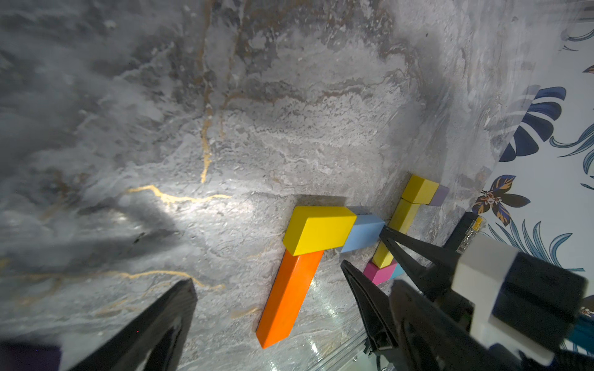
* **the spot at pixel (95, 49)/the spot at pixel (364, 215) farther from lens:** spot at pixel (364, 215)
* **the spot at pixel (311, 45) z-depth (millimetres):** 108
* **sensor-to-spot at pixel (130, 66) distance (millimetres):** 71
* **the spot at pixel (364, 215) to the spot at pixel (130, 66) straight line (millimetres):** 198
